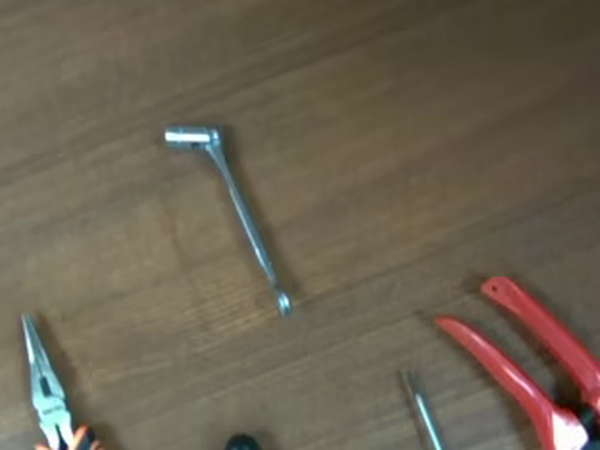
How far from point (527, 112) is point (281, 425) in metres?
0.241

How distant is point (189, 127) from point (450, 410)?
0.729 ft

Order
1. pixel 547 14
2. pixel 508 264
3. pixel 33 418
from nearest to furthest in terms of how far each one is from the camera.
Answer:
1. pixel 33 418
2. pixel 508 264
3. pixel 547 14

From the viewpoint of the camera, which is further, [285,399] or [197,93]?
[197,93]

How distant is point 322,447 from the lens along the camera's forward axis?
1.124ft

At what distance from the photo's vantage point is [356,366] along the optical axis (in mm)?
358

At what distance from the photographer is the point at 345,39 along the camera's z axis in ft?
1.403

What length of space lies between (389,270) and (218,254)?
0.328 ft

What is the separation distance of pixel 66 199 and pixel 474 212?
24.8 cm

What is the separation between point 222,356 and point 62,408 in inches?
3.73

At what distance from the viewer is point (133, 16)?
0.427 meters

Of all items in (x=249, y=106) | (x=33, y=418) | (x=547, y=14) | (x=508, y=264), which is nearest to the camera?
(x=33, y=418)

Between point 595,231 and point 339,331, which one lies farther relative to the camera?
point 595,231

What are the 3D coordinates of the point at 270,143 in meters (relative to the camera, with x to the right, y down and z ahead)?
(-0.020, -0.051, 0.400)

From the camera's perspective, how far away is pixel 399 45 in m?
0.428

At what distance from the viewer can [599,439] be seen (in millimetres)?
344

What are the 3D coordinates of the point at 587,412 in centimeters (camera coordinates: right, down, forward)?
(14.5, 9.7, 35.0)

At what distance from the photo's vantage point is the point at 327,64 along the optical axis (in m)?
0.421

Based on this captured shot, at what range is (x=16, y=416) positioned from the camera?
13.18 inches

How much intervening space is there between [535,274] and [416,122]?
0.113m

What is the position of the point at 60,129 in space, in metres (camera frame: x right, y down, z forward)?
(-0.158, -0.064, 0.396)

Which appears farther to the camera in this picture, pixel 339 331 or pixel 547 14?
pixel 547 14

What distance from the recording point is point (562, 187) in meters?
0.400
